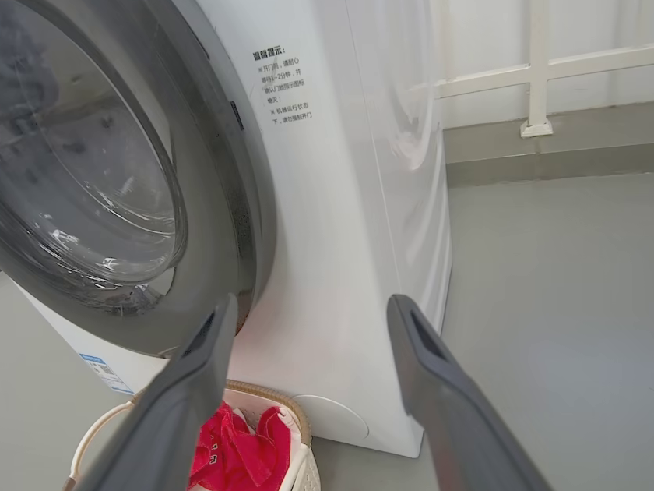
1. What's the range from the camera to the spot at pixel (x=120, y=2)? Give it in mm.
226 millimetres
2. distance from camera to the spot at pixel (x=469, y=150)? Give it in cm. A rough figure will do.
117 centimetres
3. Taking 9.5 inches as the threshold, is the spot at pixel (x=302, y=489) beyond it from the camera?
yes
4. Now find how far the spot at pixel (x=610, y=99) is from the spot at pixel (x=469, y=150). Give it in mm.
430 millimetres
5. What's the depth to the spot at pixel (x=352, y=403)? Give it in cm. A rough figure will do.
47 centimetres
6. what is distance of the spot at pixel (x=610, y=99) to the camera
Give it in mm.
1172 millimetres
